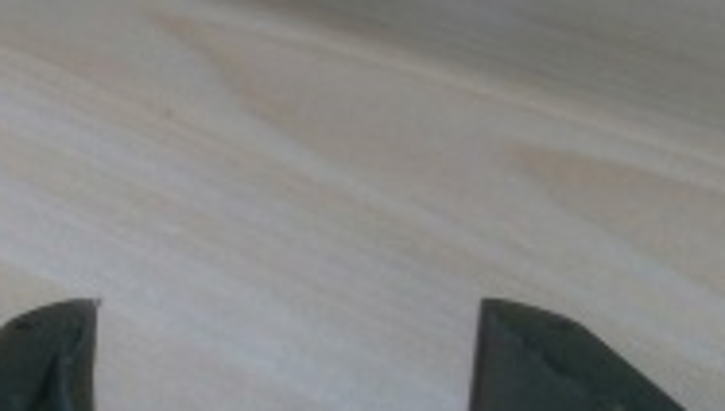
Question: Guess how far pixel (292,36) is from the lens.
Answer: 19.1 cm, roughly.

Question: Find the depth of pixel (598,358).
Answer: 9.0 cm or so.

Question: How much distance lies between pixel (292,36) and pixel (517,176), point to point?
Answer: It's about 5.8 cm.

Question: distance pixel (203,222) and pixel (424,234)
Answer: I get 4.3 cm.

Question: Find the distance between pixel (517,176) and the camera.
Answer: I'd say 17.3 cm.

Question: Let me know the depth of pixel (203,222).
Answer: Estimated at 16.4 cm.

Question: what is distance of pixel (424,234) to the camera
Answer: 16.5 cm from the camera.

